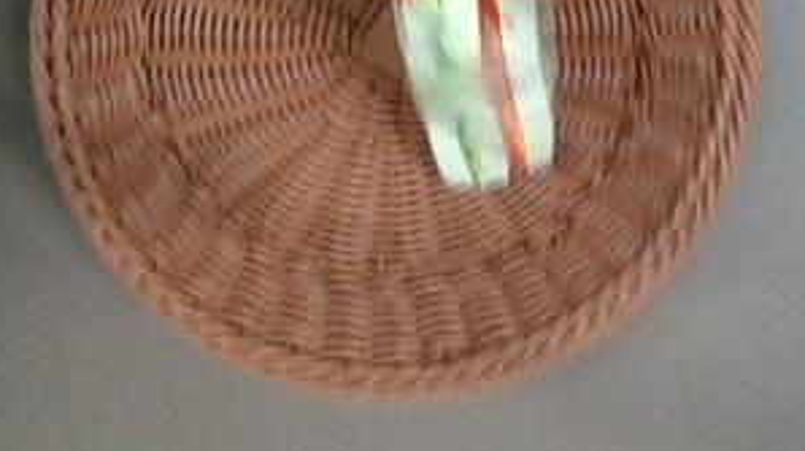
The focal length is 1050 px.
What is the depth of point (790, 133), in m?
0.48
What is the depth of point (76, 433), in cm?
50.1
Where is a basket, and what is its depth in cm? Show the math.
Location: (185, 106)
Edge pixels: (31, 40), (760, 40)
Size in pixels = 760 - 31 = 729 px
Actual size ≈ 29.1 cm
Depth = focal length × actual size / size in pixels = 1050 × 29.1 / 729 = 41.9 cm
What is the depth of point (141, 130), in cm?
45.5
